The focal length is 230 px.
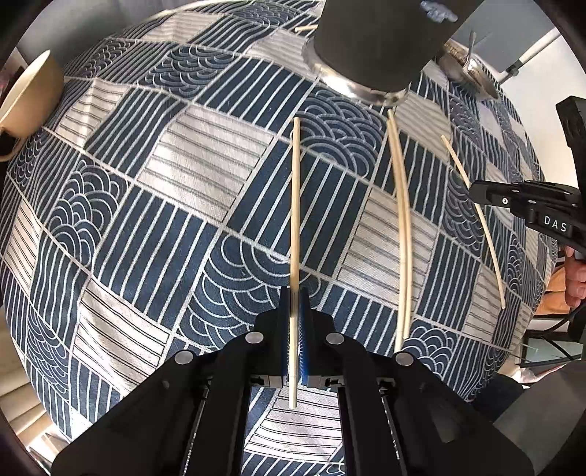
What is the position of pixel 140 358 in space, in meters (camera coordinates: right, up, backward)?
(-0.107, -0.085, -0.116)

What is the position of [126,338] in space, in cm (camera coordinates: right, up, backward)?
(-11.7, -7.1, -11.6)

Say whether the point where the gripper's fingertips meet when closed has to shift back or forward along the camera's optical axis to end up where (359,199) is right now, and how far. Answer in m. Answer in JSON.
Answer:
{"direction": "forward", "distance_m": 0.032}

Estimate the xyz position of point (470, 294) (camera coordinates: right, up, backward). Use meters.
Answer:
(0.184, -0.058, -0.173)

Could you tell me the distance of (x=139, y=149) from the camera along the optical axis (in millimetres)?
137

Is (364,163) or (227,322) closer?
(227,322)

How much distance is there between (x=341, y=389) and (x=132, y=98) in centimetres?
25.7

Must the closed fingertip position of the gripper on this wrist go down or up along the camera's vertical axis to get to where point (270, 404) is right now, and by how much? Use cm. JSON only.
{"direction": "down", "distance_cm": 8.3}

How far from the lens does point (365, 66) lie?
15.5cm

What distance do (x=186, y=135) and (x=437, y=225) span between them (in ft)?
0.737

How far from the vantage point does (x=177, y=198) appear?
0.138 m

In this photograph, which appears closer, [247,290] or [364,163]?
[247,290]

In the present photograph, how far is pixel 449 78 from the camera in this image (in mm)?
231

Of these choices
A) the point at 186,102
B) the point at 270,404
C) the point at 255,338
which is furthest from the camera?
the point at 186,102

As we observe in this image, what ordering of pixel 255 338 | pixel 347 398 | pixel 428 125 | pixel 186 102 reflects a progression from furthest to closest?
pixel 428 125 → pixel 186 102 → pixel 255 338 → pixel 347 398

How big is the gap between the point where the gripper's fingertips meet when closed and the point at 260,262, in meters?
0.030

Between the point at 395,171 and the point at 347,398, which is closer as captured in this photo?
the point at 347,398

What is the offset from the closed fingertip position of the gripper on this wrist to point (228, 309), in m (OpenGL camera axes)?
(-0.040, -0.011, -0.004)

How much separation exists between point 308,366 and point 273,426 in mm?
113

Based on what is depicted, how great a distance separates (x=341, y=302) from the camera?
0.149 m

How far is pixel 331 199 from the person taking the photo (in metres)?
0.158

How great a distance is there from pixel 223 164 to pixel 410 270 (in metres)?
0.163

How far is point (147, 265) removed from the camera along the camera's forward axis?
0.128m

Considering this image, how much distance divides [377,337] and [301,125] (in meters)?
0.174

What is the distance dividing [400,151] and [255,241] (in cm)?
15.0

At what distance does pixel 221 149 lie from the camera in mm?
149

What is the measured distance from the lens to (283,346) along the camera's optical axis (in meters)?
0.077
